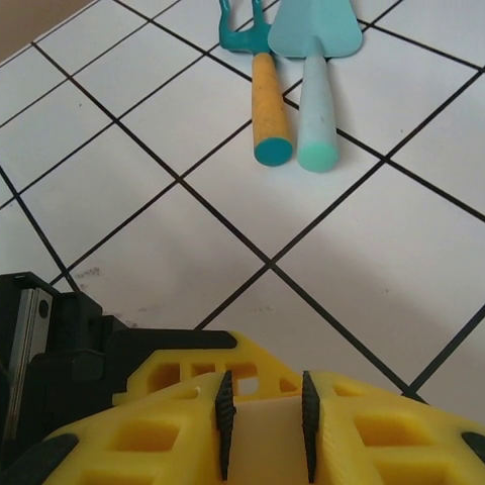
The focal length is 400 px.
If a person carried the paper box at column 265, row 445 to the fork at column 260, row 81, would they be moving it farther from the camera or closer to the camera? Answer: farther
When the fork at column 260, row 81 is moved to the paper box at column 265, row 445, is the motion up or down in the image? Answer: down
